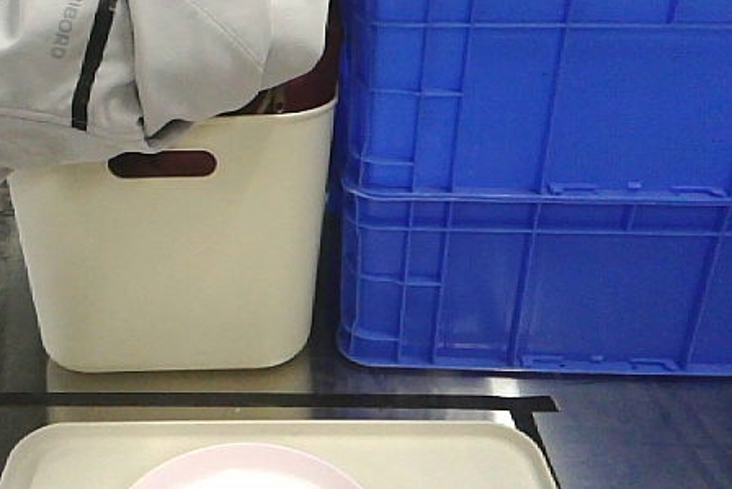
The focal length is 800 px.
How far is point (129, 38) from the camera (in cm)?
45.0
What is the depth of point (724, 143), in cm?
57.9
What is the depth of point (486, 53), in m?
0.56
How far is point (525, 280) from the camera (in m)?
0.64
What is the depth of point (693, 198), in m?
0.59
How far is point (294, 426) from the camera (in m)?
0.60
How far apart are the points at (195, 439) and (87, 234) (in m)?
0.17
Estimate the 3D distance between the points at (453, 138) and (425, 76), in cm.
5.2
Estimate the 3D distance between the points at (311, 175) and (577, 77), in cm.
20.1
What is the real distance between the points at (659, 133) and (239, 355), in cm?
36.0
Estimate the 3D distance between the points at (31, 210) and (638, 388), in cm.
50.2
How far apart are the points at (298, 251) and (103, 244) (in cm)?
14.8
